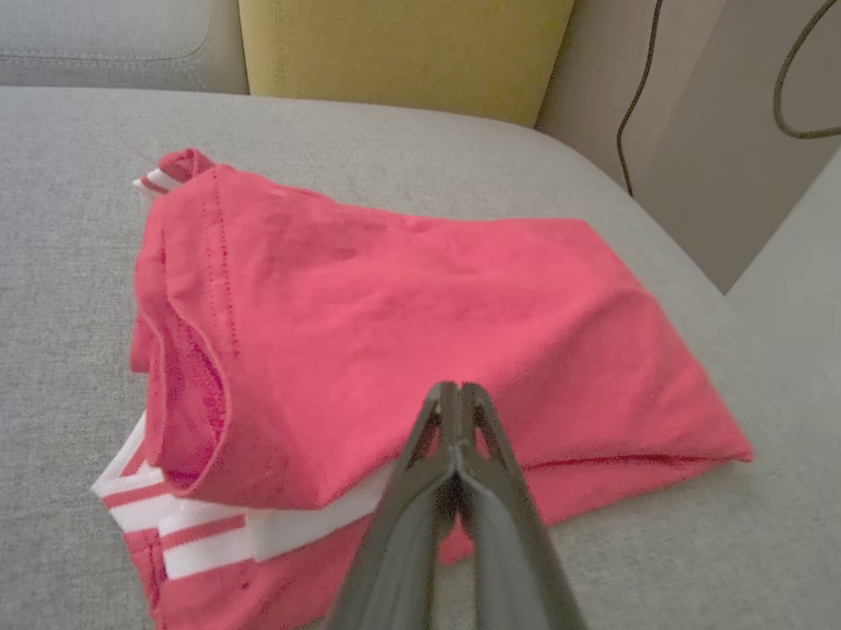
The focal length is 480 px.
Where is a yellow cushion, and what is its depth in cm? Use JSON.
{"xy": [427, 37], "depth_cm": 43.7}
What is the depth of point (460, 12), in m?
0.43
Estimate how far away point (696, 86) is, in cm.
38.1
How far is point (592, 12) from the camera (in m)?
0.45
